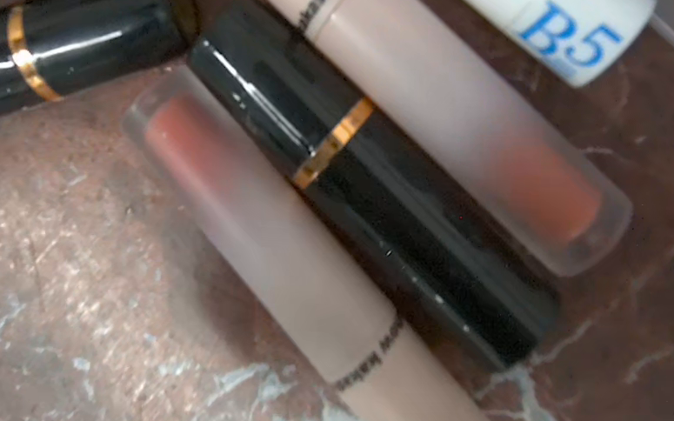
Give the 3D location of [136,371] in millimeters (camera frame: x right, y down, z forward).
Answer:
(-46, 34, 136)

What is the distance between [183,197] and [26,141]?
0.045 metres

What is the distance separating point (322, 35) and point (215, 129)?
0.027m

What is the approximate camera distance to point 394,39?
0.331 feet

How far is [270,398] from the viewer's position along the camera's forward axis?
0.442ft

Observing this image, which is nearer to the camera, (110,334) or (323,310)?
(323,310)

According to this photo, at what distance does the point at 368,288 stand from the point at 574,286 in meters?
0.043

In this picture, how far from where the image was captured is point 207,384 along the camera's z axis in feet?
0.444

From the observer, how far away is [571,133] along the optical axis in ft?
0.389

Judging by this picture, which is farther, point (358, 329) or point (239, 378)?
point (239, 378)

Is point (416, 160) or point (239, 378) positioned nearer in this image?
point (416, 160)

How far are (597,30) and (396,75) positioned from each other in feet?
0.109

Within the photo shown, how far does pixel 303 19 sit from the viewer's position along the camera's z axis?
0.102 metres

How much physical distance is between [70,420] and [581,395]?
4.46 inches

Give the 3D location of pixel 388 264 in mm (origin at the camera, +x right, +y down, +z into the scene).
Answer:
(9, 9, 111)

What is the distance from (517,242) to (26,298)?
0.110m

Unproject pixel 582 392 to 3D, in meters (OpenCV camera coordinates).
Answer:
(0.049, 0.034, 0.128)

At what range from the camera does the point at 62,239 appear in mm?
132

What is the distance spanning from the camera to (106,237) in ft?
0.430

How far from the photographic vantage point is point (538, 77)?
117 mm

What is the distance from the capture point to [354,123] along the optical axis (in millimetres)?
104
